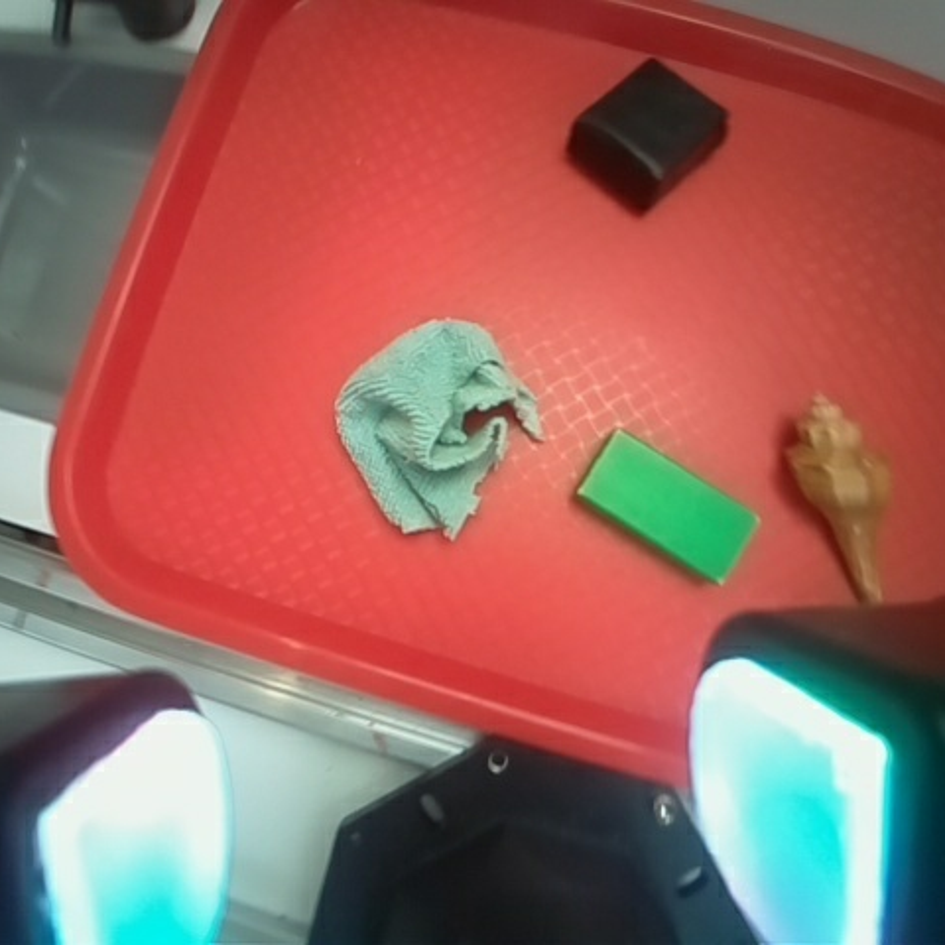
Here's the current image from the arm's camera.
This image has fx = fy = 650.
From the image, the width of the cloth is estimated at 7 cm.
